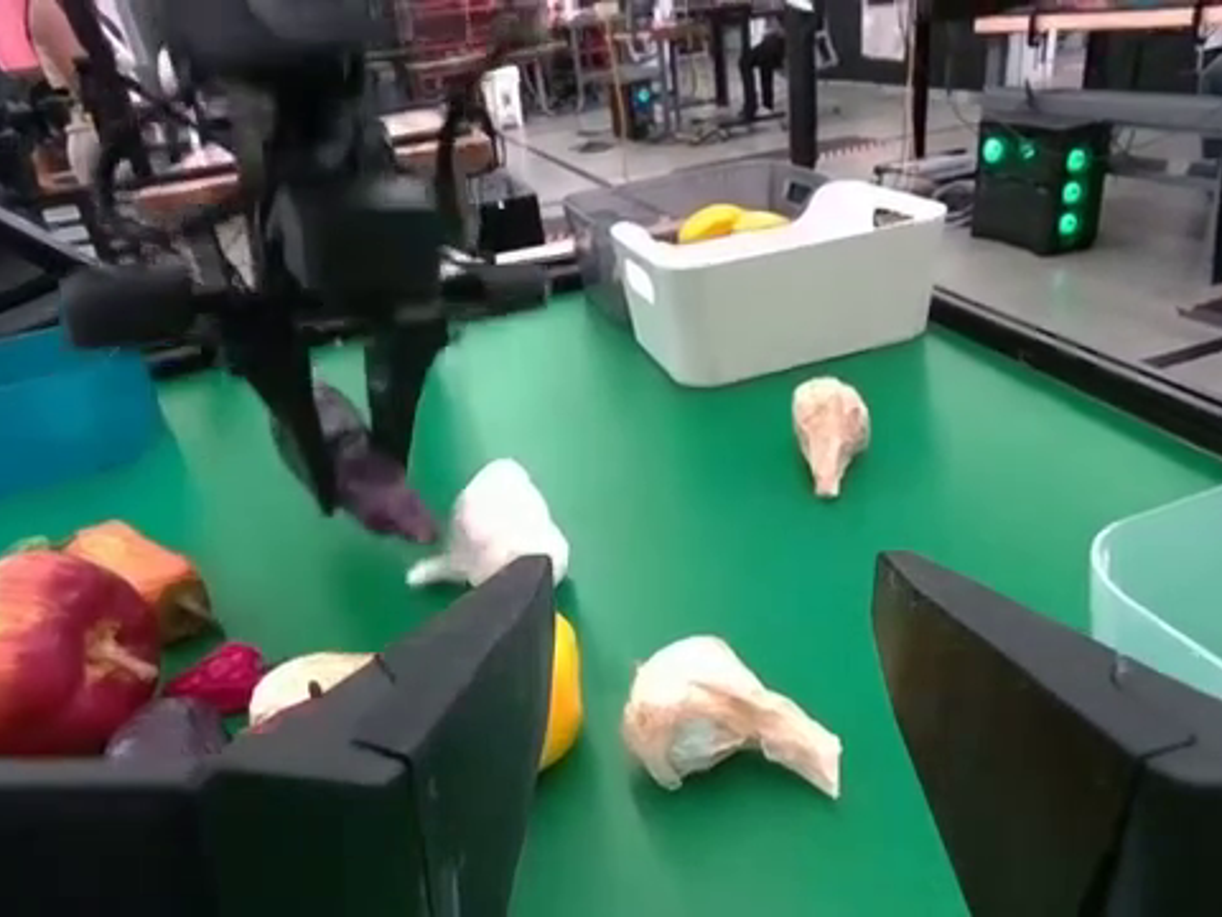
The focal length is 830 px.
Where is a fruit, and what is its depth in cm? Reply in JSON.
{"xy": [8, 673], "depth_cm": 26.1}
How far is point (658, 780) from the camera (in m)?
0.265
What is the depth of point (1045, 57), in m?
3.385
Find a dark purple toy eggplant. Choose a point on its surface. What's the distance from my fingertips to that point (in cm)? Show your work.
Where the fingertips would meet: at (706, 595), depth ≈ 10.9 cm
Dark purple toy eggplant: at (174, 729), depth ≈ 25.7 cm
Forward = object depth − fingertip depth = 25.7 − 10.9 = 14.8 cm
Right of the fingertips ≈ -15.2 cm
Down from the fingertips ≈ 6.8 cm
Distance = √(forward² + right² + down²) = √(14.8² + (-15.2)² + 6.8²) = 22.3 cm
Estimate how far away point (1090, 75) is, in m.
3.334
